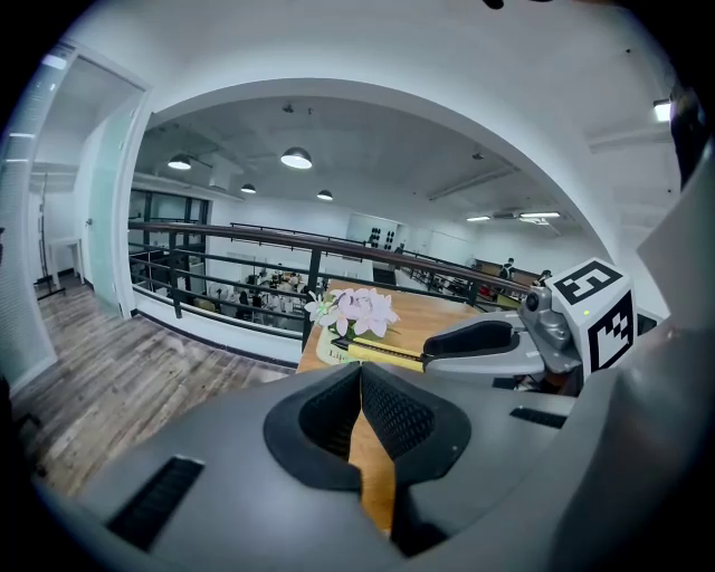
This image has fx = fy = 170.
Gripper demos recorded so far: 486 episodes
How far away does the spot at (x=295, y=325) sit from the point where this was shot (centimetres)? 354 cm or so.
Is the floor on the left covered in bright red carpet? No, it has a wood-look floor in greyish brown.
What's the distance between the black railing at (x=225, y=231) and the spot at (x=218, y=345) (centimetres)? The distance is about 94 cm.
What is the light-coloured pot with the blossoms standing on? It is standing on a wooden table.
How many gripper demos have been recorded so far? So far, 486 episodes have been recorded.
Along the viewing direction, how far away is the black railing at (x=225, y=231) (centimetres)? It's roughly 101 cm from the lens.
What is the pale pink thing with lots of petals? A flower
